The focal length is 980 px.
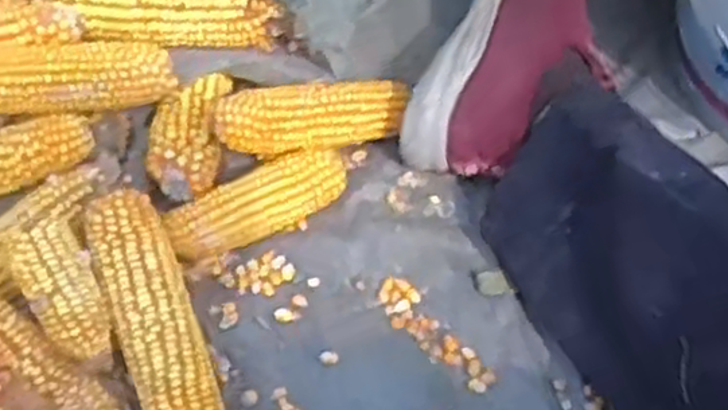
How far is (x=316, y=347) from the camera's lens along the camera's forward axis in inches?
26.37

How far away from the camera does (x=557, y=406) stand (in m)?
0.65

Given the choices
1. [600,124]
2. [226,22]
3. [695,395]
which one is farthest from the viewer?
[226,22]

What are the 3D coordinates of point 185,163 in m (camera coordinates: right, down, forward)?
(-0.126, -0.029, 0.693)

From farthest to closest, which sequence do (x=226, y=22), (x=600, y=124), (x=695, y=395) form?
1. (x=226, y=22)
2. (x=600, y=124)
3. (x=695, y=395)

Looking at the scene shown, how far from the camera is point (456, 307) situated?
686 mm

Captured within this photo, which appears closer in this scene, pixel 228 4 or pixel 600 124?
pixel 600 124

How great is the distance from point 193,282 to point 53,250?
0.351ft

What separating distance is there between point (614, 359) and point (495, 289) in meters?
0.10

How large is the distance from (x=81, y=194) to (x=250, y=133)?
5.08 inches

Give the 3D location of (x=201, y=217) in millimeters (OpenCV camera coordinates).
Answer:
(-115, 9, 694)

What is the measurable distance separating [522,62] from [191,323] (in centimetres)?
29.2

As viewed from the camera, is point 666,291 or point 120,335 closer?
point 666,291

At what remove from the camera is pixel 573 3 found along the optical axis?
2.326ft

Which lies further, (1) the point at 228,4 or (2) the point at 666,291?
(1) the point at 228,4

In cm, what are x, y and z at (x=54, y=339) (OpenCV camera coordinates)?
(-19.8, 8.6, 63.3)

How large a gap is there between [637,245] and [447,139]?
0.17 meters

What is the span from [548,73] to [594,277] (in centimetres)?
15.5

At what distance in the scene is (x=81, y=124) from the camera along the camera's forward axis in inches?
27.21

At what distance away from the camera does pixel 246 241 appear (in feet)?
2.31

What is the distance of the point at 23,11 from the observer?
0.71 meters

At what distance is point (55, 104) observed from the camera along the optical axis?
0.69 m

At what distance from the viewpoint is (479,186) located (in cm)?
73.8
